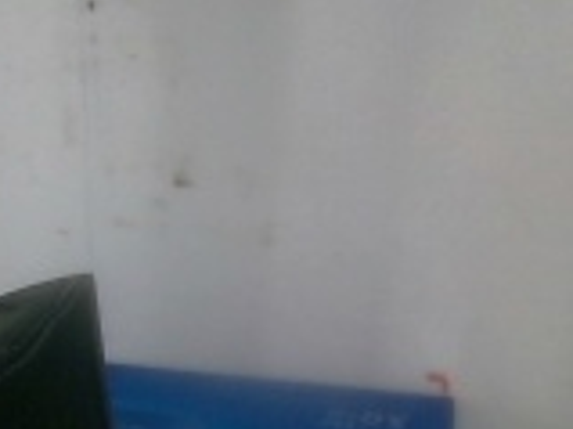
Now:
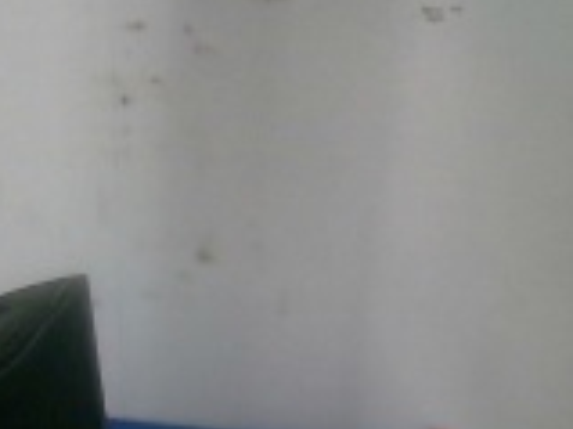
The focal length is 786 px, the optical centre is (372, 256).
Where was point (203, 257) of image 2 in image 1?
[180, 182]
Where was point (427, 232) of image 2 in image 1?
[426, 153]
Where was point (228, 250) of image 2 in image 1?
[207, 174]
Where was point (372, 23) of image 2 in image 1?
out of view
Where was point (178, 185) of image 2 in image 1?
[151, 101]
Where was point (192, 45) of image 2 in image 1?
out of view
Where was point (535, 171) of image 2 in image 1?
[547, 83]
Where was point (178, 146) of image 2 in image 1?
[150, 56]
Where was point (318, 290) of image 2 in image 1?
[307, 218]
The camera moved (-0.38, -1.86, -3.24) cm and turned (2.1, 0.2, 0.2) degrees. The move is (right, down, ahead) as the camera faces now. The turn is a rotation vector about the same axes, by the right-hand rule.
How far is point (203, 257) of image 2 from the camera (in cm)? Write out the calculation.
Same point in image 1: (180, 182)
Lens distortion: small
Without the rotation = (180, 182) rotated by (-2.1, -0.2, -0.2) degrees = (177, 212)
Parallax in y = 212 − 257 = -45 px
Pixels from centre = 212 − 256 = -44 px
Depth = (focal length × move down − pixels from centre × move ahead) ÷ parallax = (786 × (-1.86) − (-44) × (-3.24)) ÷ (-45) = (-1461.96 − 142.56) ÷ (-45) = -1604.52 ÷ (-45) = 35.7 cm
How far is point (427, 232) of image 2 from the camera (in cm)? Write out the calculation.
Same point in image 1: (426, 153)
Lens distortion: small
Without the rotation = (426, 153) rotated by (-2.1, -0.2, -0.2) degrees = (423, 182)
Parallax in y = 182 − 232 = -50 px
Pixels from centre = 182 − 256 = -74 px
Depth = (focal length × move down − pixels from centre × move ahead) ÷ parallax = (786 × (-1.86) − (-74) × (-3.24)) ÷ (-50) = (-1461.96 − 239.76) ÷ (-50) = -1701.72 ÷ (-50) = 34.0 cm
